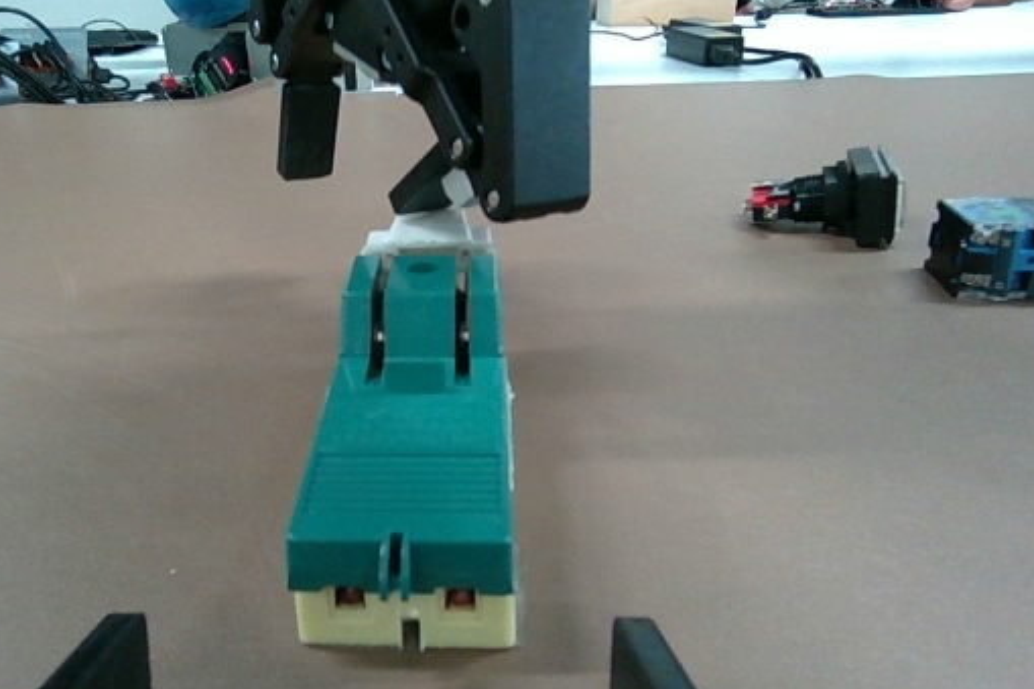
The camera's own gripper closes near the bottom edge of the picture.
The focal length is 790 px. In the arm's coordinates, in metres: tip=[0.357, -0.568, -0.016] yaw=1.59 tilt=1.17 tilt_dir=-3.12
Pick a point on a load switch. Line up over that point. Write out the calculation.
Load switch: pixel (401, 476)
Where the gripper would land: (379, 660)
Error right in the picture: about 0.006 m
Error up in the picture: about 0.015 m
Picture right, in the arm's axes = (cos(yaw), sin(yaw)) = (cos(1.59), sin(1.59)) = (-0.019, 1.000)
Picture up, in the arm's axes = (-sin(yaw), cos(yaw)) = (-1.000, -0.019)
Move = error right * picture right + error up * picture up = 0.006 * (-0.019, 1.000) + 0.015 * (-1.000, -0.019) = (-0.015, 0.006) m
Target = tip + move = (0.357, -0.568) + (-0.015, 0.006) = (0.342, -0.562) m
Distance to move = sqrt((-0.015)^2 + 0.006^2) = 0.016 m
Lined up before the move (within 0.02 m)? 0.016 < 0.02, so yes
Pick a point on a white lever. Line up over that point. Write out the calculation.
White lever: pixel (427, 234)
Where the gripper would land: (379, 660)
Error right in the picture: about 0.013 m
Error up in the picture: about 0.111 m
Picture right, in the arm's axes = (cos(yaw), sin(yaw)) = (cos(1.59), sin(1.59)) = (-0.019, 1.000)
Picture up, in the arm's axes = (-sin(yaw), cos(yaw)) = (-1.000, -0.019)
Move = error right * picture right + error up * picture up = 0.013 * (-0.019, 1.000) + 0.111 * (-1.000, -0.019) = (-0.111, 0.011) m
Target = tip + move = (0.357, -0.568) + (-0.111, 0.011) = (0.246, -0.557) m
Distance to move = sqrt((-0.111)^2 + 0.011^2) = 0.112 m
Lined up before the move (within 0.02 m)? 0.112 >= 0.02, so no
